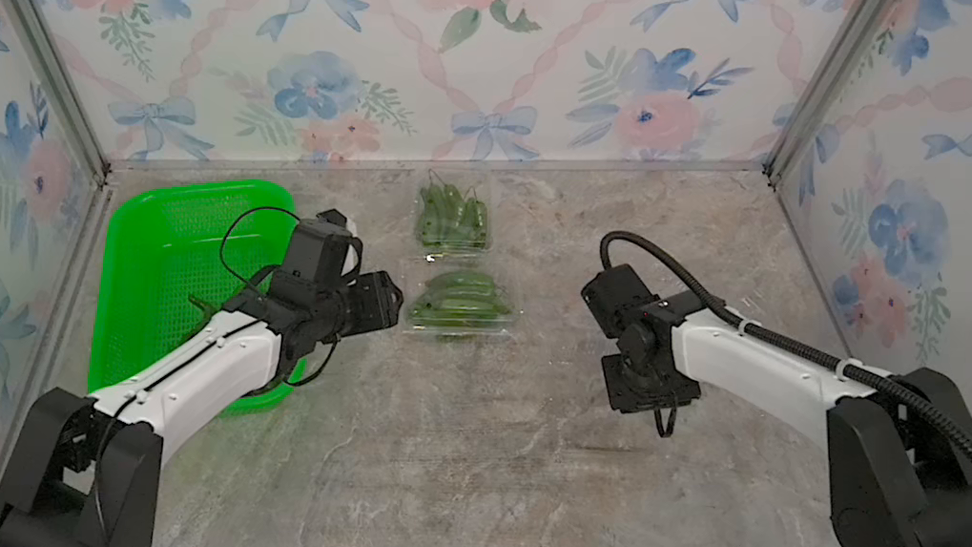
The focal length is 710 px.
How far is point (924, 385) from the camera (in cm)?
49.1
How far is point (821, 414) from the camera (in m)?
0.507
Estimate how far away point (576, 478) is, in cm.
89.7
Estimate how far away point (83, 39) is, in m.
1.067
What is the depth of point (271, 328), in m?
0.629
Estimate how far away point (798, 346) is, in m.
0.556
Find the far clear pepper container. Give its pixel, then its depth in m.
(453, 223), 1.112 m
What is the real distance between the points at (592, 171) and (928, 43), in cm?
48.5
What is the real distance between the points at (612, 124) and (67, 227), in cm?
93.2
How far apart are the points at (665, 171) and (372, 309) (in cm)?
68.3
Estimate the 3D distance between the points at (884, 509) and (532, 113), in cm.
82.3
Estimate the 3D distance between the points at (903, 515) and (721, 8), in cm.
78.9
